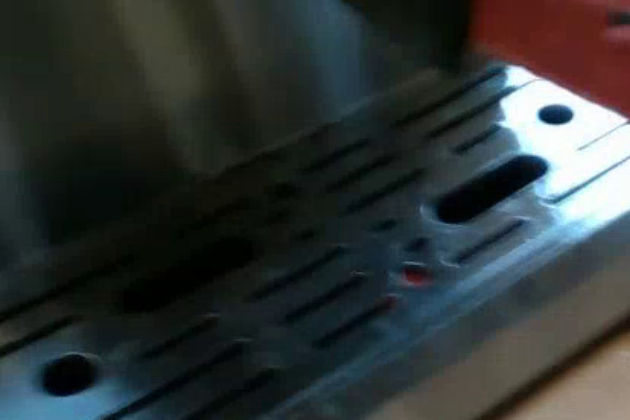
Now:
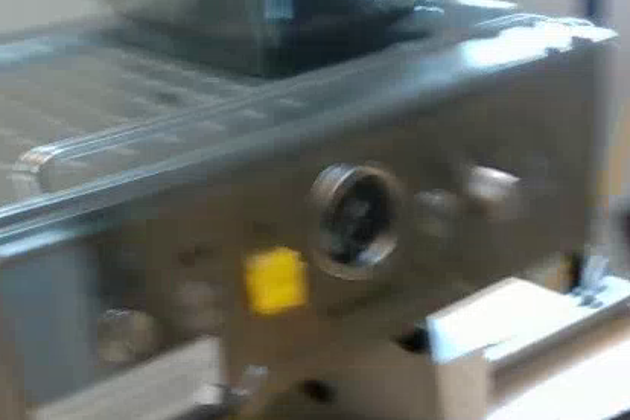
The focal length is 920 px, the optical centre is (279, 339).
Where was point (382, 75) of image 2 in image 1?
out of view
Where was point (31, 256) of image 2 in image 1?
out of view
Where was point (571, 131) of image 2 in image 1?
out of view
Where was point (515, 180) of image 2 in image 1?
out of view
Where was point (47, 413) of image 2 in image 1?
out of view
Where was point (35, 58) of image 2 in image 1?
out of view
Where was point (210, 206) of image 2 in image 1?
out of view
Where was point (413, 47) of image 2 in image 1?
out of view
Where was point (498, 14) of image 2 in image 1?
out of view
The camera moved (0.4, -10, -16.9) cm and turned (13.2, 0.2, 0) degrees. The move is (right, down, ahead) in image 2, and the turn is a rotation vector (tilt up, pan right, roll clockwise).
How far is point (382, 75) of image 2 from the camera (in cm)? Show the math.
Match in image 1: out of view, so can't triangulate
Estimated depth ≈ 35.7 cm
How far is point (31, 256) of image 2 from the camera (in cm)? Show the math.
Match in image 1: out of view, so can't triangulate
Estimated depth ≈ 27.0 cm
